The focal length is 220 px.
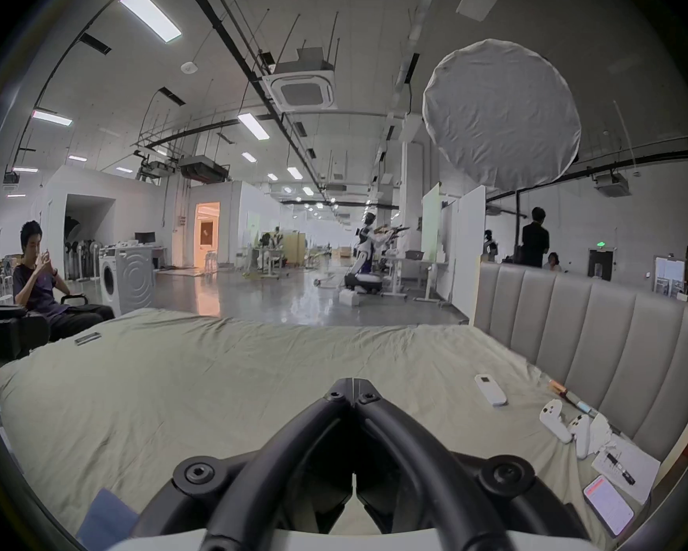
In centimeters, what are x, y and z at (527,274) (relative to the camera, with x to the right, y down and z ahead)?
(69.3, -1.1, 66.1)

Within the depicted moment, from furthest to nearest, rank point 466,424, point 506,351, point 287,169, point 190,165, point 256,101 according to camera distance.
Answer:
1. point 287,169
2. point 190,165
3. point 256,101
4. point 506,351
5. point 466,424

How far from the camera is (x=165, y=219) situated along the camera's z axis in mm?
5797

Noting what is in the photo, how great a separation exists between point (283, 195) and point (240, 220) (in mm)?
1805

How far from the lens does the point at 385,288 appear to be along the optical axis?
4.475 m

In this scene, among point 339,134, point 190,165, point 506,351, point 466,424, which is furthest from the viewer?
point 339,134

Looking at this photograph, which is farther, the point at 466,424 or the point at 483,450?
the point at 466,424

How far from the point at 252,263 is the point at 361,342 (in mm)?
6458

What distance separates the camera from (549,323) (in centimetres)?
52.2

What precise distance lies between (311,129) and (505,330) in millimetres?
7658

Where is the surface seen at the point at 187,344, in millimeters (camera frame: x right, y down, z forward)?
(-598, 251, 691)

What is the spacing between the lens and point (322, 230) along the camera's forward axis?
7264 mm

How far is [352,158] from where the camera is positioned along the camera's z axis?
23.891 ft

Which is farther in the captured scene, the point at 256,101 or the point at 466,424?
the point at 256,101

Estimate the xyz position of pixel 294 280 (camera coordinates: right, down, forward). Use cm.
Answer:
(-118.0, 11.7, 526.0)

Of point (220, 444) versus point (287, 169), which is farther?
point (287, 169)

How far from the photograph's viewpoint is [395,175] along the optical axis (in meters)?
6.901

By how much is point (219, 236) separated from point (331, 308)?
5580 mm

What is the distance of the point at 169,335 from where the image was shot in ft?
2.417

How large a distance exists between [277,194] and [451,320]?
702.8cm

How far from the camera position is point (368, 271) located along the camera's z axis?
4.360 meters

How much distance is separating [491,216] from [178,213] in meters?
11.356

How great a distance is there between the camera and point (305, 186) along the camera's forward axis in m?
7.536
